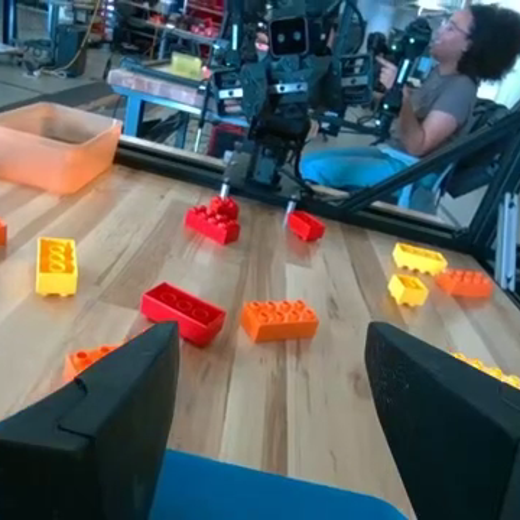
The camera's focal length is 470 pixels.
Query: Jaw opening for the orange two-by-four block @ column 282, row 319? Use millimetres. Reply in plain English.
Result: From the image, the width of the orange two-by-four block @ column 282, row 319 is estimated at 35 mm.
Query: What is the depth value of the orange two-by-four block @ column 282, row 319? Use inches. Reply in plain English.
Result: From where the picture was taken, the orange two-by-four block @ column 282, row 319 is about 16.1 in away.
